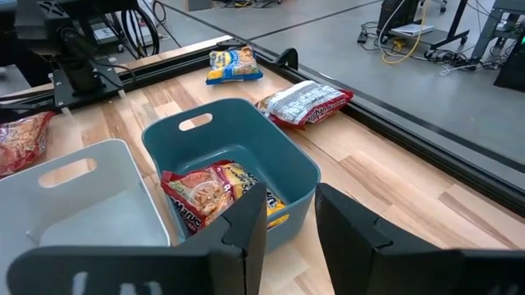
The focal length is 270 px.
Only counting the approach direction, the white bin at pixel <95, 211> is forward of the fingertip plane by 19.6 cm.
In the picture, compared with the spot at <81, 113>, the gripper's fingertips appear lower.
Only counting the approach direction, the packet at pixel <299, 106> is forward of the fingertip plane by 32.8 cm.
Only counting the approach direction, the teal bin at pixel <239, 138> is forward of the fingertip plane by 29.8 cm.
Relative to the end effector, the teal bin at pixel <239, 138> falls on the left.
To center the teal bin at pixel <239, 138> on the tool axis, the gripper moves 5.3 cm left and 7.2 cm down.
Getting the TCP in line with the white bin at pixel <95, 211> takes 23.1 cm left and 13.8 cm down.
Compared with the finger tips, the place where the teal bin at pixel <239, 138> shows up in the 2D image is higher.
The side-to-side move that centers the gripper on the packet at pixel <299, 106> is 4.1 cm right.
